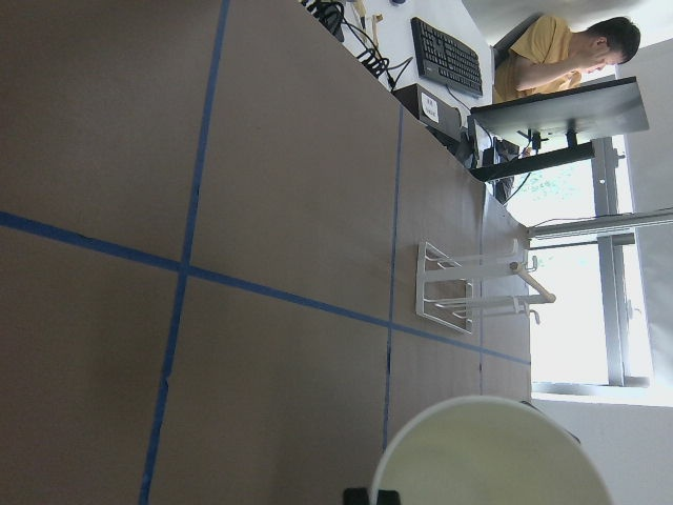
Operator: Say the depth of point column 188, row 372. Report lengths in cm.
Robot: 46.1 cm
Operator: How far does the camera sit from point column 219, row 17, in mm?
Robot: 537 mm
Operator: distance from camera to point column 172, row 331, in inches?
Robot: 17.8 in
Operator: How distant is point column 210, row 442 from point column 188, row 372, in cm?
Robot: 7.3 cm
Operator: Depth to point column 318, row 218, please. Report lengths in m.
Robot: 0.649 m
